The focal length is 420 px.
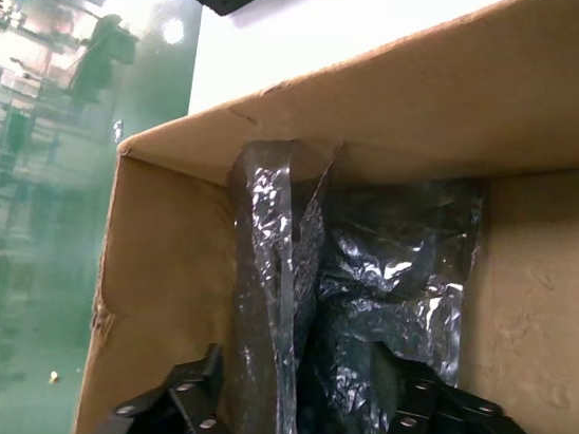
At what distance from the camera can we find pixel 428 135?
0.21 metres

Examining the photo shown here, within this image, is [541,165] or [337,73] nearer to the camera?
[337,73]

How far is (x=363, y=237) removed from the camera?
300mm

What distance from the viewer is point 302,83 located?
0.17 metres

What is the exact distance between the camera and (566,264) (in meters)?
0.23

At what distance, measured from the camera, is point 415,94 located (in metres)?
0.17

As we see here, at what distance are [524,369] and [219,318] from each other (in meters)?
0.20

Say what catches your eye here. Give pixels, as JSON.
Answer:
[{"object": "shiny dark plastic bag", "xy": [269, 299]}]

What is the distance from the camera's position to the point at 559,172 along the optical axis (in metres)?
0.24

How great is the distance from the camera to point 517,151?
0.22 meters

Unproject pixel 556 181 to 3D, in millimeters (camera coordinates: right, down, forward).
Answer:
(155, -21, 241)

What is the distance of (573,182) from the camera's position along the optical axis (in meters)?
0.23

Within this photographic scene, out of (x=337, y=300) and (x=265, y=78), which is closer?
(x=337, y=300)

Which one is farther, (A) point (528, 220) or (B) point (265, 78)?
(B) point (265, 78)

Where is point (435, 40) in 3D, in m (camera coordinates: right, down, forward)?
(0.048, -0.058, 0.133)

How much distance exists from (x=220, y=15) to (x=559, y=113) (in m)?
0.44

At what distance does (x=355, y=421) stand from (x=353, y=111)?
0.20 meters

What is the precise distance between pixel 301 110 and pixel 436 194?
0.426 ft
